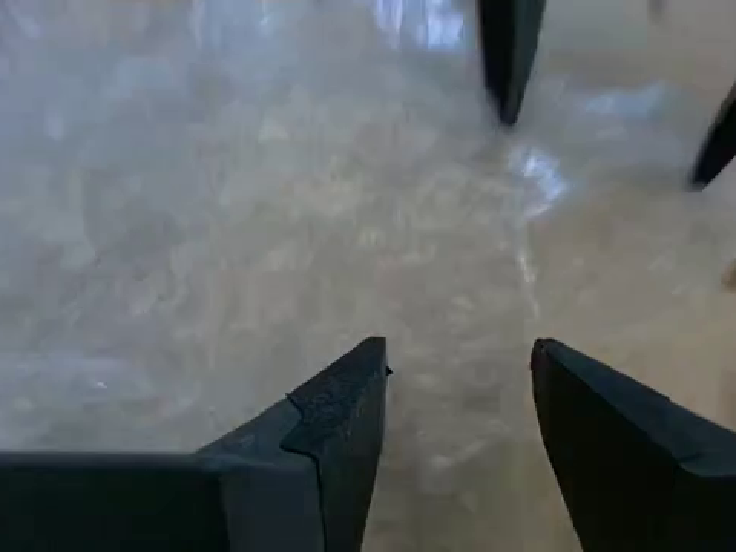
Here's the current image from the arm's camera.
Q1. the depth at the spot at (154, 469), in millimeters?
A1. 36 mm.

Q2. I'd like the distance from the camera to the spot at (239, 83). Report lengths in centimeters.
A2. 17.0 cm.

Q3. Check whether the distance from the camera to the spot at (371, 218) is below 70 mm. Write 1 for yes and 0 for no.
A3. 0

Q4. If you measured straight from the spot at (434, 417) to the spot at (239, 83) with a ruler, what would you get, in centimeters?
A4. 12.5 cm.

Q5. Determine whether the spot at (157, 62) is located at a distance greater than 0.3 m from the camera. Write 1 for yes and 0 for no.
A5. 0

